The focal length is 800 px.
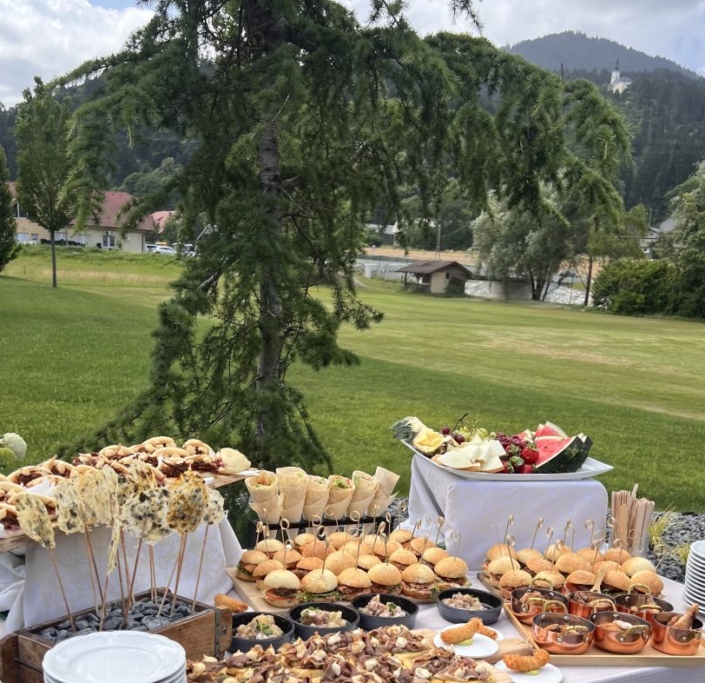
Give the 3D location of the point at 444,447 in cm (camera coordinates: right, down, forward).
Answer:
(45, 52, 390)

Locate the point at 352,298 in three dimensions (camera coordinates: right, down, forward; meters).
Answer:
(0.00, -0.32, 6.02)

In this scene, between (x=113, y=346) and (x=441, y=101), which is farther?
(x=113, y=346)

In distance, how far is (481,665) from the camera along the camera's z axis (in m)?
2.30

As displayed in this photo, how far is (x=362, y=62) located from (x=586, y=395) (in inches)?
536

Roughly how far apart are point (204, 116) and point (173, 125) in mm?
212

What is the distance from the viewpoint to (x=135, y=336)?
20.6 m

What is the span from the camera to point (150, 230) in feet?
21.4

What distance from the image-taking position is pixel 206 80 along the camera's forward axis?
5196mm

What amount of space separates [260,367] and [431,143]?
202 cm

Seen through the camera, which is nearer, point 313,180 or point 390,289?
point 313,180

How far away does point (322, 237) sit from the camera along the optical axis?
19.8 feet

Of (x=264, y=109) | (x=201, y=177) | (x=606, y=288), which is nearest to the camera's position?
(x=264, y=109)

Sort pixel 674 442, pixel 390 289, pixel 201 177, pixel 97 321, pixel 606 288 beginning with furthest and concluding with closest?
1. pixel 390 289
2. pixel 606 288
3. pixel 97 321
4. pixel 674 442
5. pixel 201 177

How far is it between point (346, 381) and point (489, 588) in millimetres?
13411

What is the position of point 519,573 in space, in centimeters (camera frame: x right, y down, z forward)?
(64, 89, 301)

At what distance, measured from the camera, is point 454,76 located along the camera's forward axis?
498 cm

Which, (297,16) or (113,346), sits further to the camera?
(113,346)

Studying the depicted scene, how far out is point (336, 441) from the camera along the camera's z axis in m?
10.8

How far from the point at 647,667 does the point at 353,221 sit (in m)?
4.26

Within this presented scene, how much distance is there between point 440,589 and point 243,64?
3843 mm

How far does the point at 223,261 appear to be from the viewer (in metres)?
5.03

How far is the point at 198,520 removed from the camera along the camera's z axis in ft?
7.52
